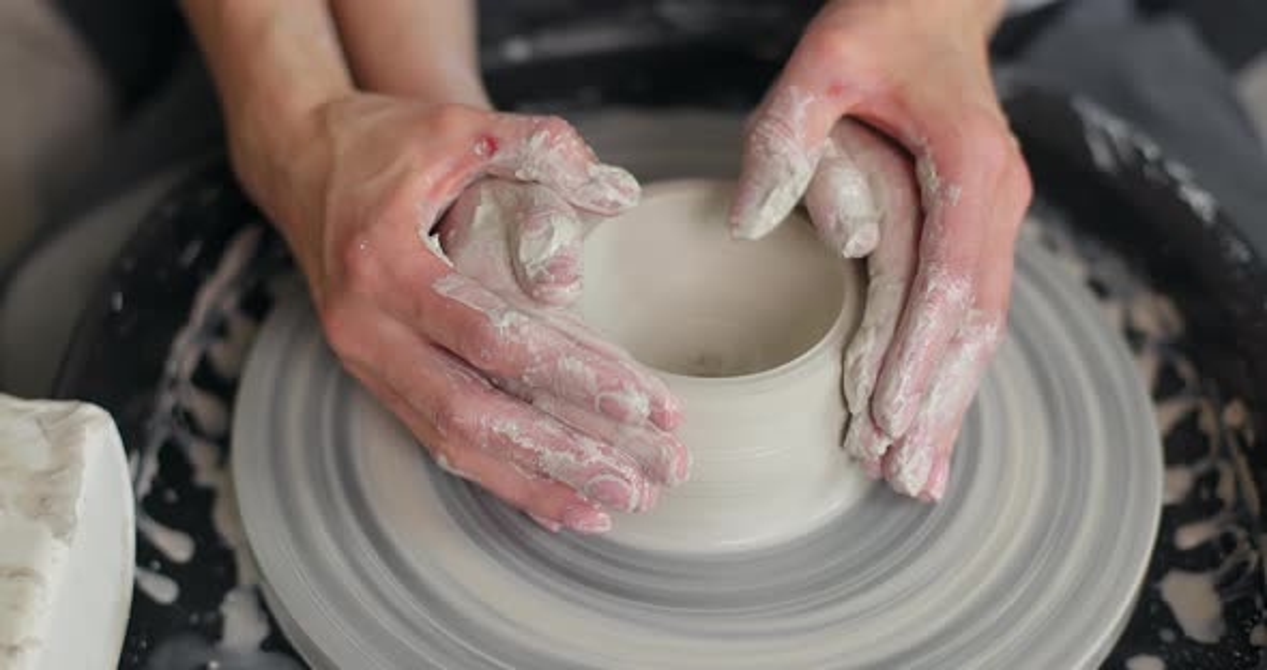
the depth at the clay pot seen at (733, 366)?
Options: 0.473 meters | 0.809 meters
0.809 meters
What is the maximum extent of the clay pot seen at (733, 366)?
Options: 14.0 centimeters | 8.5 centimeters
14.0 centimeters
